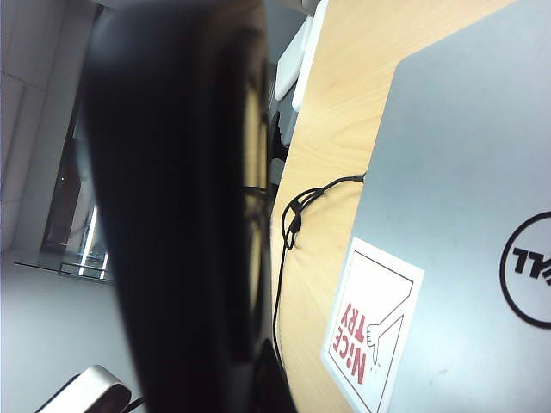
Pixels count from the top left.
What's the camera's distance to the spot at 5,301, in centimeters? 357.7 centimeters
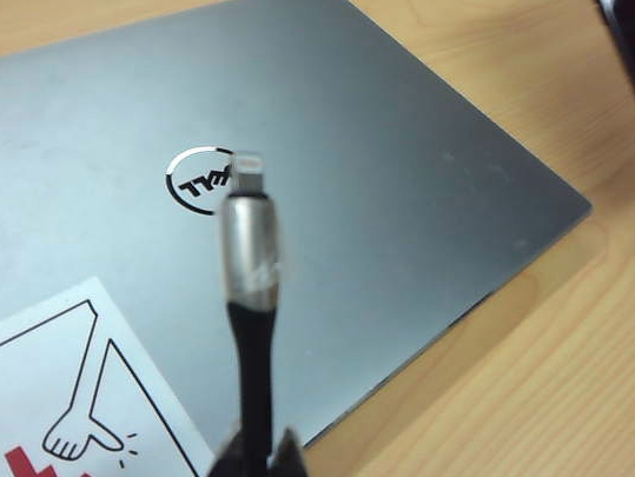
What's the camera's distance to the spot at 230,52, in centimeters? 29.3 centimeters
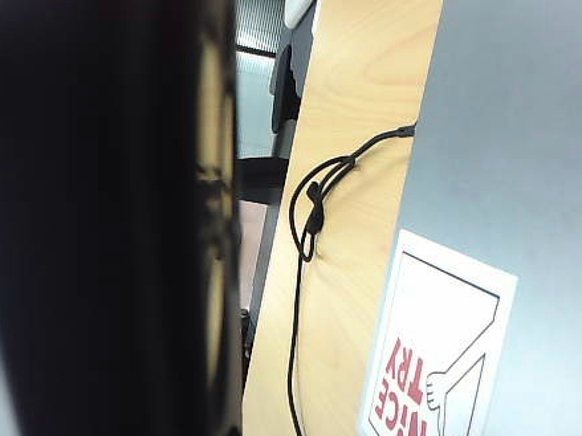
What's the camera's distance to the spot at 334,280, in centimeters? 42.0 centimeters
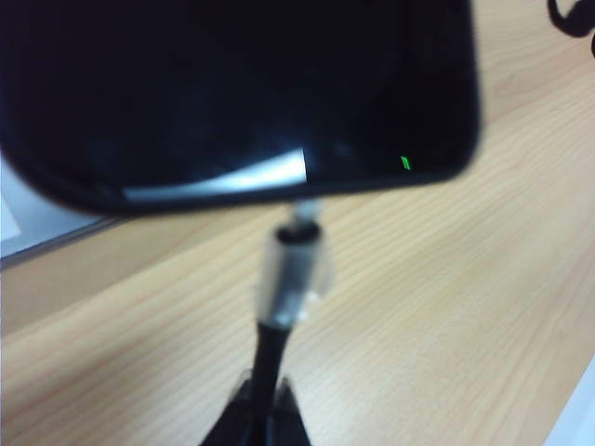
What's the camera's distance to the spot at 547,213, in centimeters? 31.2 centimeters
